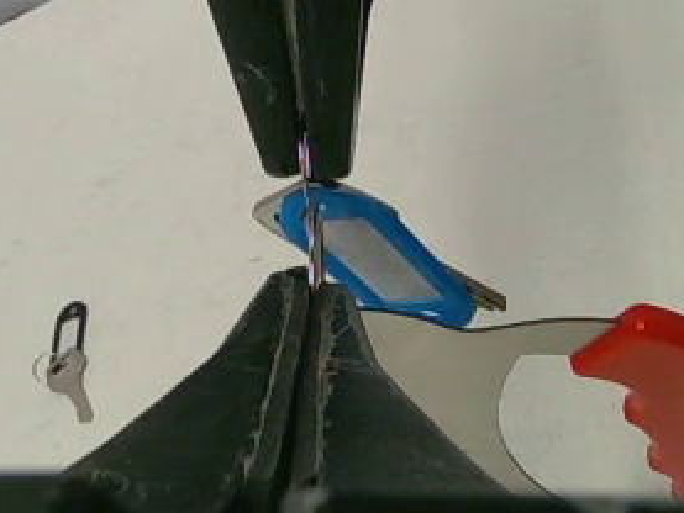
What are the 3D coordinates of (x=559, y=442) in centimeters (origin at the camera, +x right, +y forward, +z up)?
(8.1, 36.5, -6.9)

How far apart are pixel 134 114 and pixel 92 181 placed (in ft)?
0.174

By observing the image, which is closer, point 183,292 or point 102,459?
point 102,459

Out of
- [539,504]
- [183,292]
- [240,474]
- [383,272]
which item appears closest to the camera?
[539,504]

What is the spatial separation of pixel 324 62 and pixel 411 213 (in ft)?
1.081

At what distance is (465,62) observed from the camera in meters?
0.492

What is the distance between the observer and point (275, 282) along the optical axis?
14.4 centimetres

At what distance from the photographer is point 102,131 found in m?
0.656

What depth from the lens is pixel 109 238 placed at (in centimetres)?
59.0

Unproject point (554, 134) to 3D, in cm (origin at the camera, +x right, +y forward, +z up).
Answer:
(9.6, 43.7, 5.6)

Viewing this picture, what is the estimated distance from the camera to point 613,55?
1.446 feet

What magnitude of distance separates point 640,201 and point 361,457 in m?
0.338

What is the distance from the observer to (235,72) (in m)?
0.140

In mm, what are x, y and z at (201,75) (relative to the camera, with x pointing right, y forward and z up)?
(-91, 624, 118)

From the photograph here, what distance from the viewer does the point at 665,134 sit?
0.404m

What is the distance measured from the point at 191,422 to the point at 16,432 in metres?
0.492

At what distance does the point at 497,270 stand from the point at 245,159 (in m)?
0.192

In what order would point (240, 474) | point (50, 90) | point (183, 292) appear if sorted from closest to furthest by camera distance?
1. point (240, 474)
2. point (183, 292)
3. point (50, 90)

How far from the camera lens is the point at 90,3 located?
76.7 centimetres

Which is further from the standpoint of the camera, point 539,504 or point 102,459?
point 102,459

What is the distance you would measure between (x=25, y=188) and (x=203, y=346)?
0.251 meters

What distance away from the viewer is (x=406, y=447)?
0.085m
